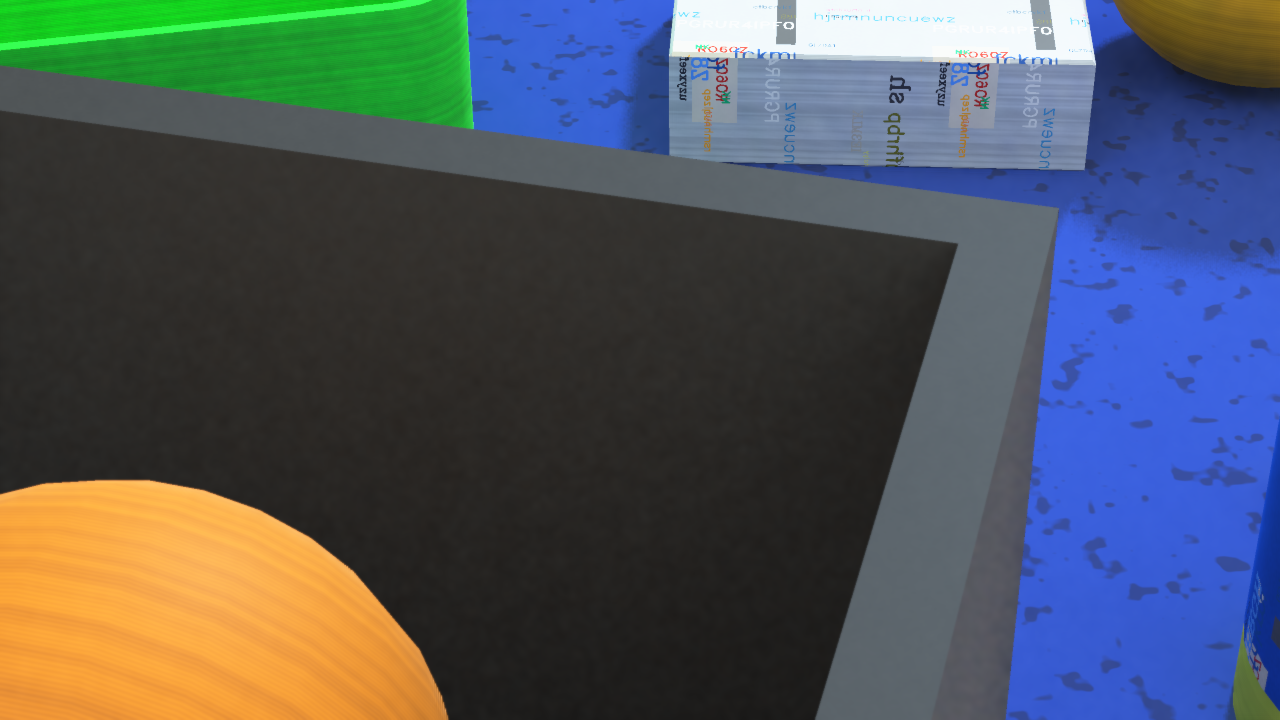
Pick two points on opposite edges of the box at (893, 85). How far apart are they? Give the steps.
Physical size ≈ 9.3 cm
Endpoints: (669, 85), (1093, 85)
Size in pixels = 1093 − 669 = 424 px
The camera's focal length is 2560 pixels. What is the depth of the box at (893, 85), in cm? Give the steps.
Depth = focal length × physical size / size in pixels = 2560 × 9.3 / 424 = 56.2 cm
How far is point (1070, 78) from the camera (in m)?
0.56
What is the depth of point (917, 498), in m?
0.30
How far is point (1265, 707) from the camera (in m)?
0.42
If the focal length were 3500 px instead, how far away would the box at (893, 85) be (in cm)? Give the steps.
Depth = focal length × physical size / size in pixels = 3500 × 9.3 / 424 = 76.8 cm
